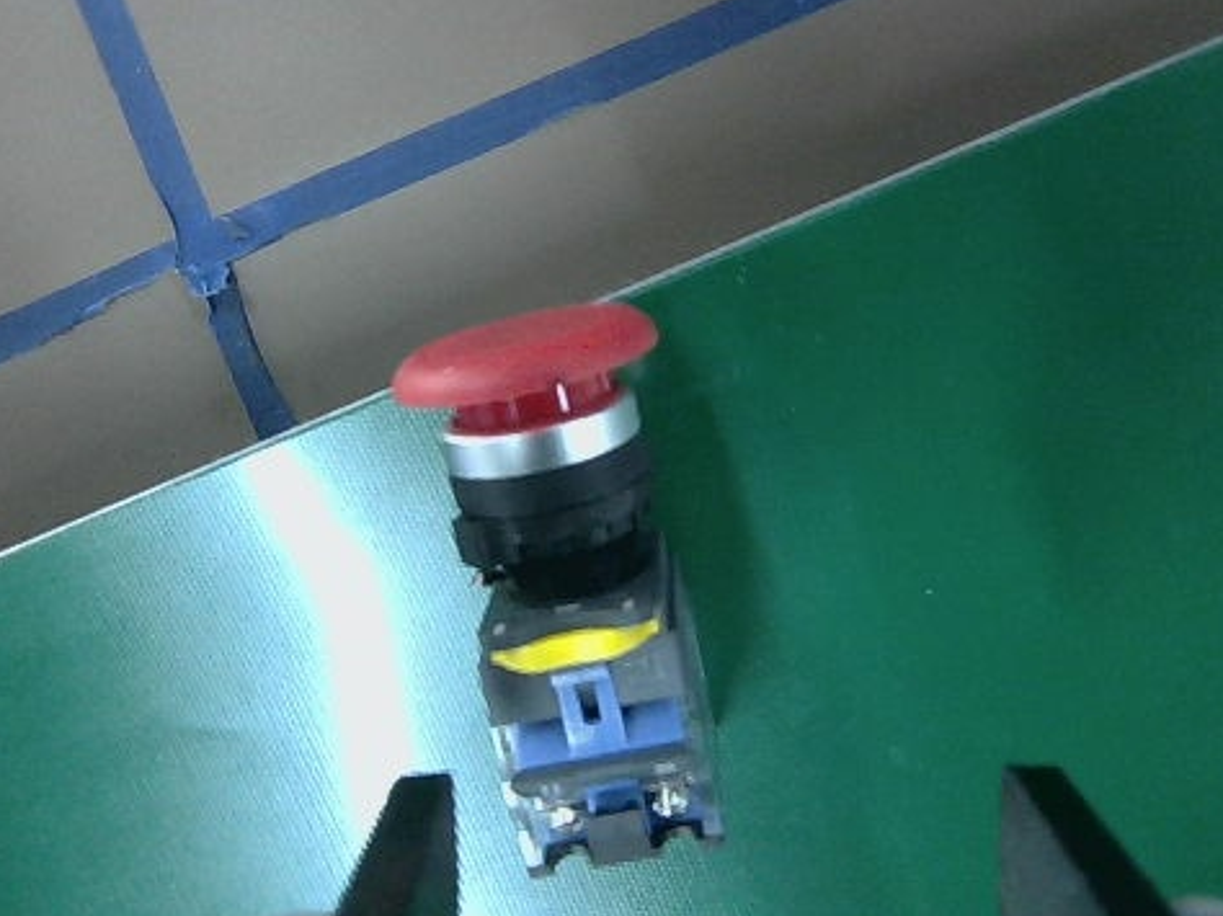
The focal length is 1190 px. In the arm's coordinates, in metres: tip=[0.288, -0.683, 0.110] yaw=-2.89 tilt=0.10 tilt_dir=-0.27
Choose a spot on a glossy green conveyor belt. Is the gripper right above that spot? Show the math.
Glossy green conveyor belt: pixel (1056, 439)
Going straight down, the gripper lands at: (727, 755)
Gap right in the image: about 0.053 m
Gap up in the image: about 0.048 m
Image right, in the arm's axes = (cos(yaw), sin(yaw)) = (cos(-2.89), sin(-2.89)) = (-0.969, -0.249)
Image up, in the arm's axes = (-sin(yaw), cos(yaw)) = (0.249, -0.969)
Move = gap right * image right + gap up * image up = 0.053 * (-0.969, -0.249) + 0.048 * (0.249, -0.969) = (-0.039, -0.060) m
Goal = tip + move = (0.288, -0.683) + (-0.039, -0.060) = (0.249, -0.743) m
Length of the move = sqrt((-0.039)^2 + (-0.060)^2) = 0.072 m
Lined up (within 0.02 m)? 0.072 >= 0.02, so no
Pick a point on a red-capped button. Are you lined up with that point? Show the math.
Red-capped button: pixel (522, 372)
Going straight down, the gripper lands at: (727, 755)
Gap right in the image: about -0.029 m
Gap up in the image: about 0.061 m
Image right, in the arm's axes = (cos(yaw), sin(yaw)) = (cos(-2.89), sin(-2.89)) = (-0.969, -0.249)
Image up, in the arm's axes = (-sin(yaw), cos(yaw)) = (0.249, -0.969)
Move = gap right * image right + gap up * image up = -0.029 * (-0.969, -0.249) + 0.061 * (0.249, -0.969) = (0.043, -0.052) m
Goal = tip + move = (0.288, -0.683) + (0.043, -0.052) = (0.331, -0.735) m
Length of the move = sqrt(0.043^2 + (-0.052)^2) = 0.067 m
Lined up (within 0.02 m)? 0.067 >= 0.02, so no
